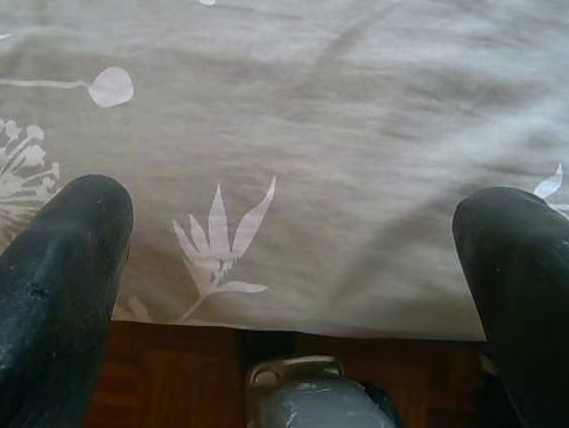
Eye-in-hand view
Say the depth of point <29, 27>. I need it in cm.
23.8
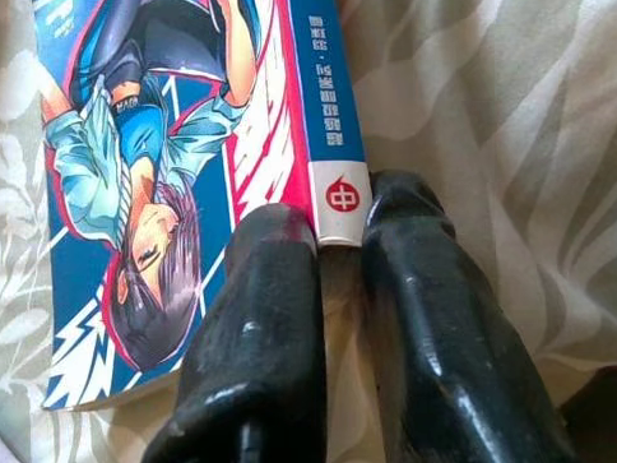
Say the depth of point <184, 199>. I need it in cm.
16.4
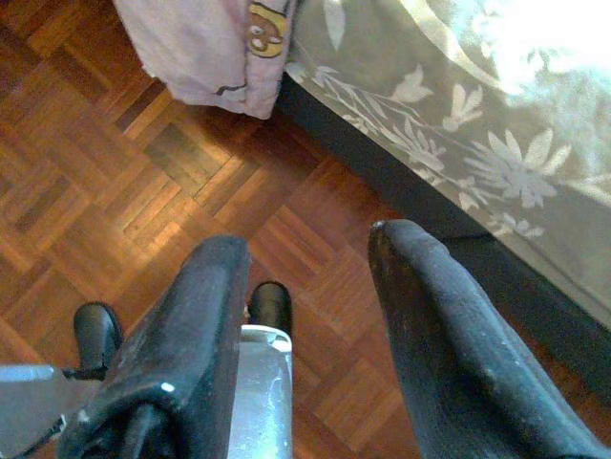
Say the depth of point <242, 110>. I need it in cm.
58.9
